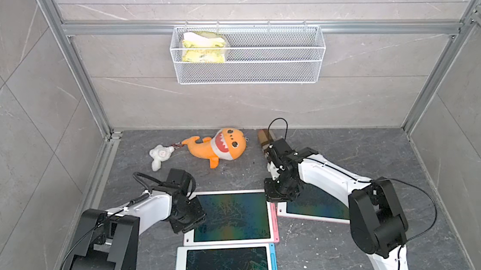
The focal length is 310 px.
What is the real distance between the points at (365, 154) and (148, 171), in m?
0.785
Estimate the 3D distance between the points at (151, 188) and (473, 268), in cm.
95.7
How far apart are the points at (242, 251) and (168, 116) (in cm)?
60.5
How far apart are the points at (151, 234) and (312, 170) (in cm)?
53.5
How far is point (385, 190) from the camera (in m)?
0.600
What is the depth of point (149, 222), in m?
0.612
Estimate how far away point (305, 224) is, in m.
0.971
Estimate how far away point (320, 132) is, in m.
1.221
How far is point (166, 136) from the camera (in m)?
1.215
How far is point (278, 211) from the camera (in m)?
0.999
